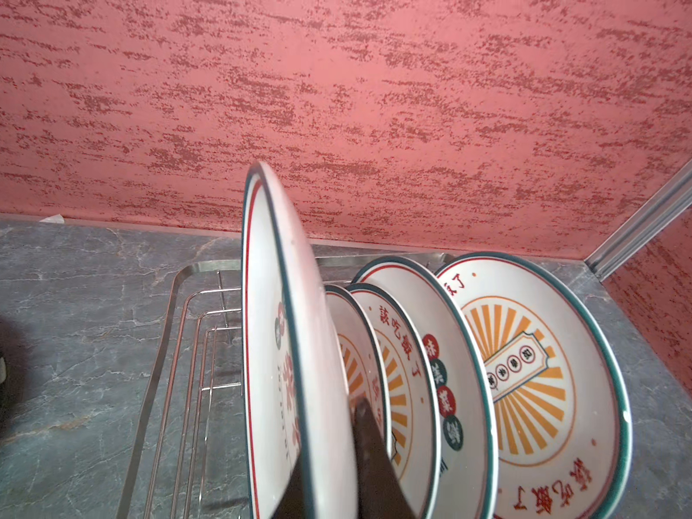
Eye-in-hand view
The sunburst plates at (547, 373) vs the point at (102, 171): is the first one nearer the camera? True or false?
True
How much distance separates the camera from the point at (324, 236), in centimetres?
51.5 centimetres
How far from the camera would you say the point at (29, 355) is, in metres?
0.302 metres
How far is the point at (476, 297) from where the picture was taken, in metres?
0.282 metres
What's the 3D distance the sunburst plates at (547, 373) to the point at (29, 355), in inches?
19.4 inches
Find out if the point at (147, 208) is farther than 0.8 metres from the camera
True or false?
False
